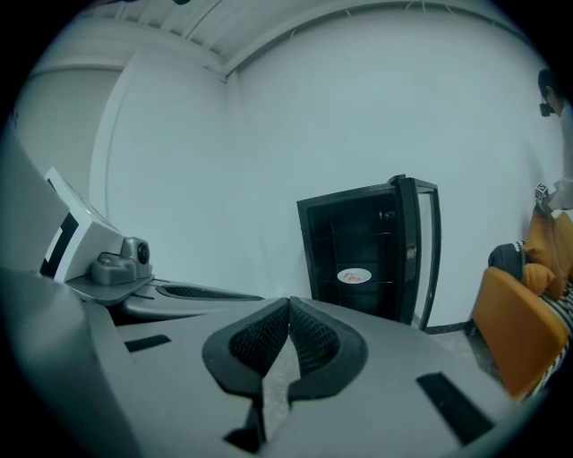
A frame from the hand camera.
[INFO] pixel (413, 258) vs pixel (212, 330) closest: pixel (212, 330)
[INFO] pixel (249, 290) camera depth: 1110 mm
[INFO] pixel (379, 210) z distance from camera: 453 mm
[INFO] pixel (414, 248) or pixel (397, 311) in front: pixel (414, 248)
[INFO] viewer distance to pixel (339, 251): 788 mm
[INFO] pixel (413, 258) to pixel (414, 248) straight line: 36 mm
